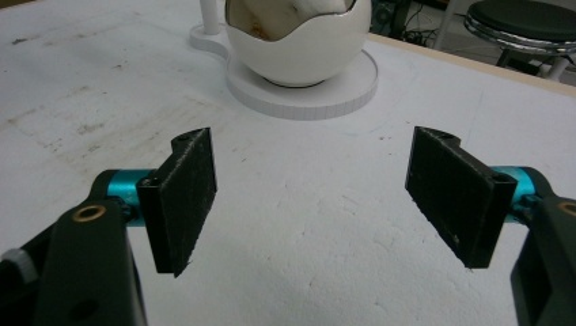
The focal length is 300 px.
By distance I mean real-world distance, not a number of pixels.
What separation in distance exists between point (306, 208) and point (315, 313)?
69 millimetres

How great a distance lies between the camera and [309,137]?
25.9 cm

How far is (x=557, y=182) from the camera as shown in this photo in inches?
8.94

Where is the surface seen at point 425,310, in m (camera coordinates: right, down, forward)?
(0.075, 0.081, 0.160)

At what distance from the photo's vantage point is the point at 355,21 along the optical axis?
235 millimetres

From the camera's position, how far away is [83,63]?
1.146 ft

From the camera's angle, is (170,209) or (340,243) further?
(340,243)

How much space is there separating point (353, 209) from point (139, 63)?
305mm

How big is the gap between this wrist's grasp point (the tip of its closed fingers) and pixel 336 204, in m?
0.10

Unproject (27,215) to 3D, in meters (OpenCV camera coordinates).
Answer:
(-0.175, 0.036, 0.198)

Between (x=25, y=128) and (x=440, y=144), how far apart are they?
1.085 ft

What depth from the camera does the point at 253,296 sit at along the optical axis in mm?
163

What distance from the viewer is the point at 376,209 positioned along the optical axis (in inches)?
8.12

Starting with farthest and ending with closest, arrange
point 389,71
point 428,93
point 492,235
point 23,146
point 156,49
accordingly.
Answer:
point 156,49
point 389,71
point 428,93
point 23,146
point 492,235

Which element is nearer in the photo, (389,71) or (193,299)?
(193,299)

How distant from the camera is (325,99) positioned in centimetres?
27.8

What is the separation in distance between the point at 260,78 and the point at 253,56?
46 millimetres

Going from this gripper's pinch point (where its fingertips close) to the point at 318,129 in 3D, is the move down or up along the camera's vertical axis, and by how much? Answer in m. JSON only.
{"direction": "up", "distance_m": 0.036}

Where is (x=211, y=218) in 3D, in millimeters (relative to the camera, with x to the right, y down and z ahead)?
(-52, 37, 199)

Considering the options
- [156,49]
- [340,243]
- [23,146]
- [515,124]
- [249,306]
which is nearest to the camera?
[249,306]

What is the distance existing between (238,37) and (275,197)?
142mm

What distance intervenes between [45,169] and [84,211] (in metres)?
0.21

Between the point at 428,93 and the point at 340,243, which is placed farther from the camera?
the point at 428,93

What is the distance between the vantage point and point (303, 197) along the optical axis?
21.3 cm

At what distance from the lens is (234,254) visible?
0.18 metres

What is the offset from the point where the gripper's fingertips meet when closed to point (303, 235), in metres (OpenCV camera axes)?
(0.002, 0.041, 0.079)

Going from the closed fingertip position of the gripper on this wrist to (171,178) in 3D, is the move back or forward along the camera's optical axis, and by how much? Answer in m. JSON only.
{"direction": "back", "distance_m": 0.034}
